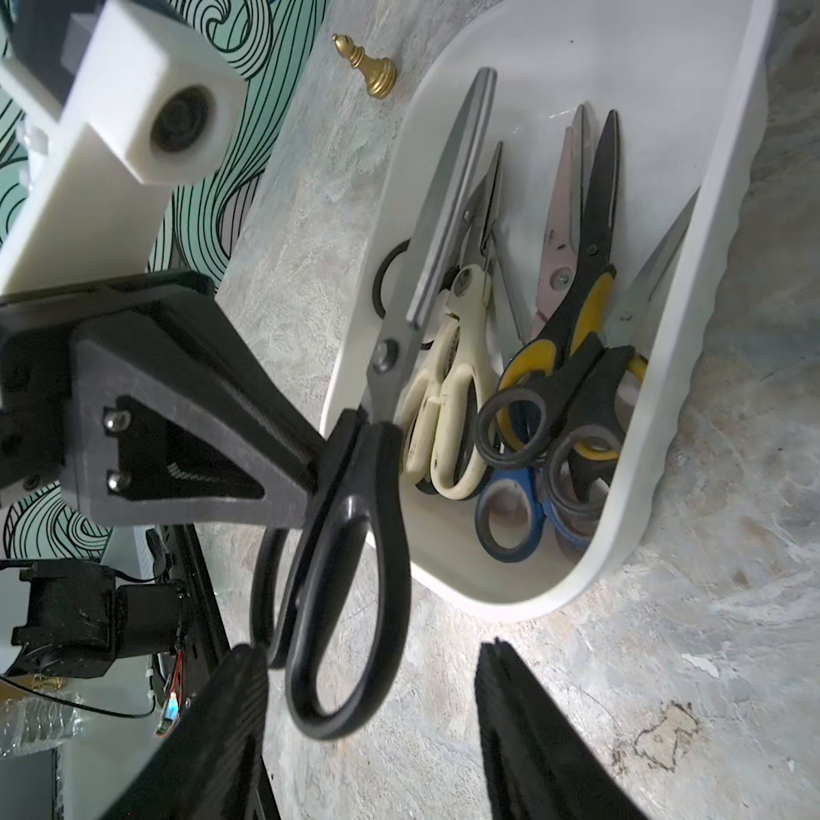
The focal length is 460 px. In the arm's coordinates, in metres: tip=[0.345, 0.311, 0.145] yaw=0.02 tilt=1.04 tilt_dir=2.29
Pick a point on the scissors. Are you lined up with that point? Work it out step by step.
Scissors: at (352, 508)
Where the gripper would land if lowered vertically: (406, 657)
Gap right in the image ≈ -0.016 m
Gap up in the image ≈ 0.030 m
Image right, in the arm's axes = (cos(yaw), sin(yaw)) = (cos(0.02), sin(0.02)) = (1.000, 0.020)
Image up, in the arm's axes = (-sin(yaw), cos(yaw)) = (-0.020, 1.000)
Move = gap right · image right + gap up · image up = -0.016 · (1.000, 0.020) + 0.030 · (-0.020, 1.000) = (-0.017, 0.030) m
Target = tip + move = (0.345, 0.311) + (-0.017, 0.030) = (0.328, 0.341) m
Distance to move = √((-0.017)² + 0.030²) = 0.034 m
Lined up (within 0.02 m)? 0.034 ≥ 0.02, so no
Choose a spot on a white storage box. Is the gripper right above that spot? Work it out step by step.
White storage box: at (662, 61)
Where the gripper would land if lowered vertically: (406, 657)
Gap right in the image ≈ 0.045 m
Gap up in the image ≈ 0.228 m
Image right, in the arm's axes = (cos(yaw), sin(yaw)) = (cos(0.02), sin(0.02)) = (1.000, 0.020)
Image up, in the arm's axes = (-sin(yaw), cos(yaw)) = (-0.020, 1.000)
Move = gap right · image right + gap up · image up = 0.045 · (1.000, 0.020) + 0.228 · (-0.020, 1.000) = (0.040, 0.229) m
Target = tip + move = (0.345, 0.311) + (0.040, 0.229) = (0.385, 0.540) m
Distance to move = √(0.040² + 0.229²) = 0.232 m
Lined up (within 0.02 m)? 0.232 ≥ 0.02, so no
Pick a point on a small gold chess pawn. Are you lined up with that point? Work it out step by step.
Small gold chess pawn: at (375, 66)
Where the gripper would land if lowered vertically: (406, 657)
Gap right in the image ≈ -0.136 m
Gap up in the image ≈ 0.367 m
Image right, in the arm's axes = (cos(yaw), sin(yaw)) = (cos(0.02), sin(0.02)) = (1.000, 0.020)
Image up, in the arm's axes = (-sin(yaw), cos(yaw)) = (-0.020, 1.000)
Move = gap right · image right + gap up · image up = -0.136 · (1.000, 0.020) + 0.367 · (-0.020, 1.000) = (-0.143, 0.364) m
Target = tip + move = (0.345, 0.311) + (-0.143, 0.364) = (0.202, 0.675) m
Distance to move = √((-0.143)² + 0.364²) = 0.391 m
Lined up (within 0.02 m)? 0.391 ≥ 0.02, so no
